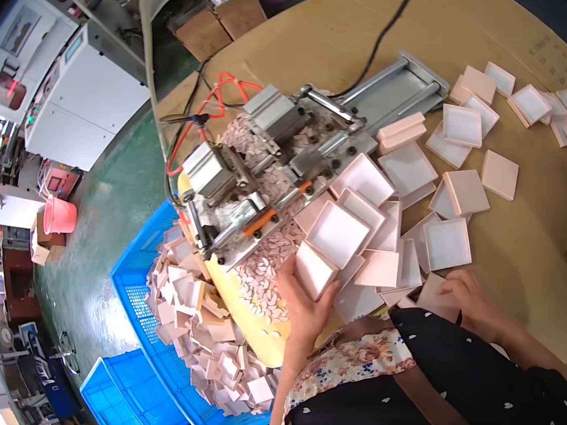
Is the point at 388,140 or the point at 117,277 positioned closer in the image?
the point at 388,140

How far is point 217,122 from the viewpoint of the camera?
58.8cm

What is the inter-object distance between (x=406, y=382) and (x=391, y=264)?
22.3 cm

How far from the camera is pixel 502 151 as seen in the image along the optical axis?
1.151 feet

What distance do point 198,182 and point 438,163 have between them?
1.421 ft

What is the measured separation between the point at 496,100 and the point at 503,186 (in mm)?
211

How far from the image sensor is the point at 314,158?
36.9cm

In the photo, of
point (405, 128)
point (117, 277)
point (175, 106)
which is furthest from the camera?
point (117, 277)

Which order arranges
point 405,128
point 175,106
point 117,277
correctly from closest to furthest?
point 405,128 < point 175,106 < point 117,277

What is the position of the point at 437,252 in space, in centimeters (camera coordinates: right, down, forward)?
(25.5, 6.7, 36.3)

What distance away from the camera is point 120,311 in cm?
158.8

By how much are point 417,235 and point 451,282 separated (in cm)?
10.7

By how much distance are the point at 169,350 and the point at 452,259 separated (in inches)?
41.97

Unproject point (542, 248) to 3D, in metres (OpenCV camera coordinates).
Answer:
(0.510, 0.066, 0.298)

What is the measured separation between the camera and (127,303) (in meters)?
0.883

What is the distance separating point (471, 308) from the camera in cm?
26.8

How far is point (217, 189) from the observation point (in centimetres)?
44.0

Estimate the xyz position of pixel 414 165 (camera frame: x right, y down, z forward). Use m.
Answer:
(0.223, -0.085, 0.390)

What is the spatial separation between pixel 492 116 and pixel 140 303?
52.24 inches

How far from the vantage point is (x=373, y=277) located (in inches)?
14.97

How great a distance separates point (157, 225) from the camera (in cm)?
88.8

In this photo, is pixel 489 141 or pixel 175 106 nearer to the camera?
pixel 489 141
